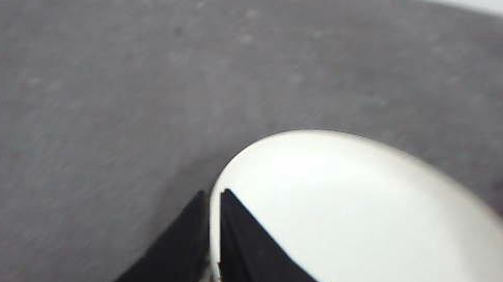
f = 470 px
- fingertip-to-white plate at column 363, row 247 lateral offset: right: 0.092 m
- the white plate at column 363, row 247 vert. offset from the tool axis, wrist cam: down: 0.125 m
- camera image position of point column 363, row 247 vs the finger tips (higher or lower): lower
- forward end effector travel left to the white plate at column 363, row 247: 0.138 m
